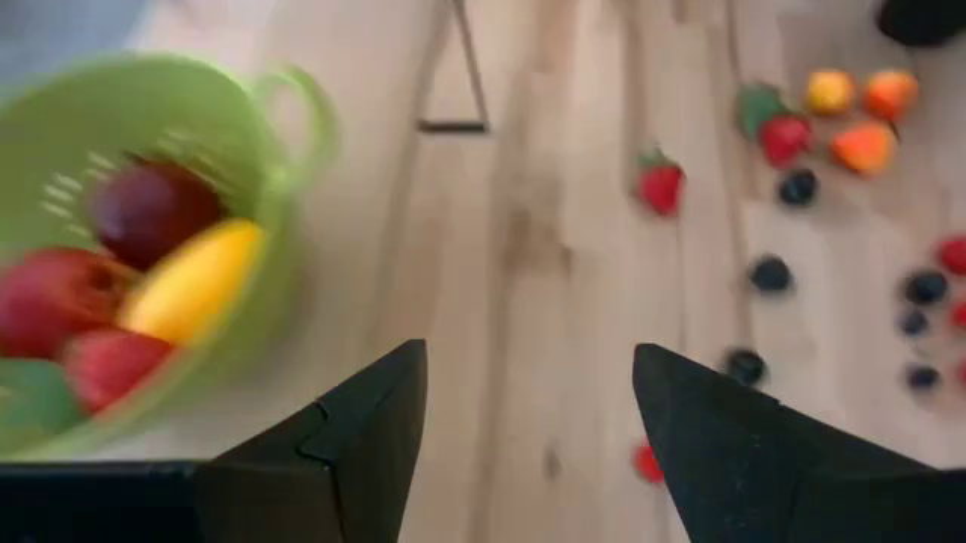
Operator: What's the left-right separation from the fingertips to the bowl seen at [260, 279]? Report lengths in centimeters.
Robot: Close to 7.7 cm to the left.
Operator: find the forward offset of the bowl seen at [260, 279] from the fingertips along the gripper's pointing direction
Report lengths in centimeters.
Robot: 3.7 cm more.
Operator: Robot, how far up or down in your own frame do you need to shift to line up with the bowl seen at [260, 279]? Report lengths in centimeters.
Robot: The bowl seen at [260, 279] is 0.6 cm up.
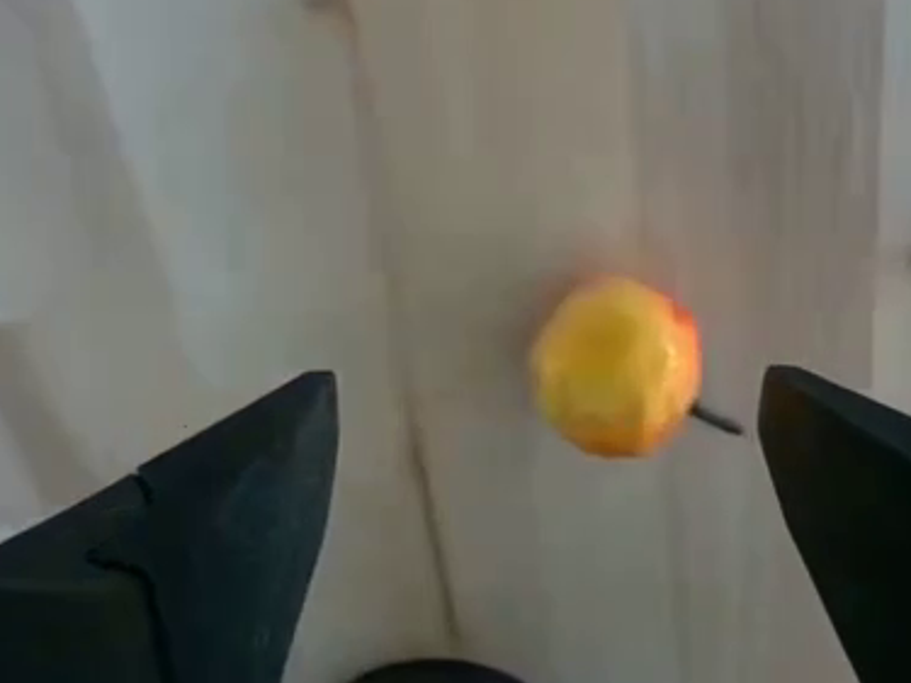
Operator: What's the left-right separation from the fingertips to the yellow-orange fruit? Report lengths in centimeters.
Robot: Close to 1.1 cm to the right.
Operator: find the forward offset of the yellow-orange fruit from the fingertips along the gripper's pointing direction
Report lengths in centimeters.
Robot: 3.0 cm more.
